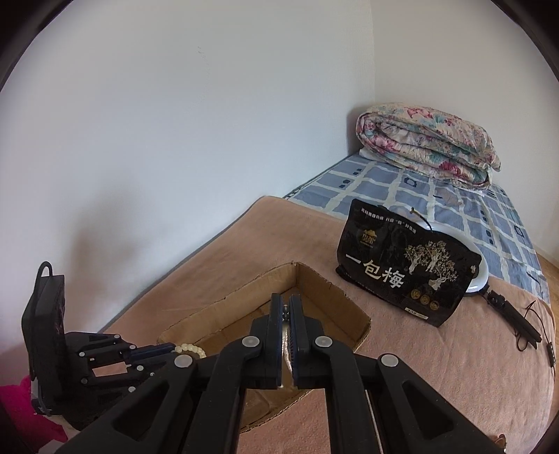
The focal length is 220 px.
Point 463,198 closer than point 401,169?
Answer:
yep
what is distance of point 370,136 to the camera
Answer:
Its depth is about 86.3 centimetres.
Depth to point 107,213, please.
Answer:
28.3 centimetres.
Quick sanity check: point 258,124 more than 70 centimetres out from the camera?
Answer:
nope
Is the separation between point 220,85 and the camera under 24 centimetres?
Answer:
nope
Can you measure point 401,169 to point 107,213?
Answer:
Somewhere around 108.5 centimetres.
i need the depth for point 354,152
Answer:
Close to 108.6 centimetres.
